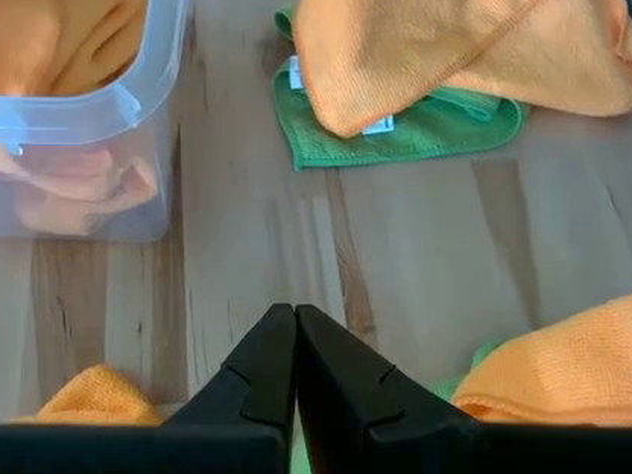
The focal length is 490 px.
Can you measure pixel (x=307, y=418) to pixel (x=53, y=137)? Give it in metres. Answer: ~0.106 m
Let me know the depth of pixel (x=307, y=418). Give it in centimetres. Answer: ~8.9 cm
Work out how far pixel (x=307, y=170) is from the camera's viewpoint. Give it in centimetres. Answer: ~30.6 cm
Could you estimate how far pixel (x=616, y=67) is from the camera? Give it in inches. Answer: ~13.0 in
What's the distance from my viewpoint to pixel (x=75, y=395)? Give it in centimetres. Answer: ~23.0 cm
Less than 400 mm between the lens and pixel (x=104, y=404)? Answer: yes
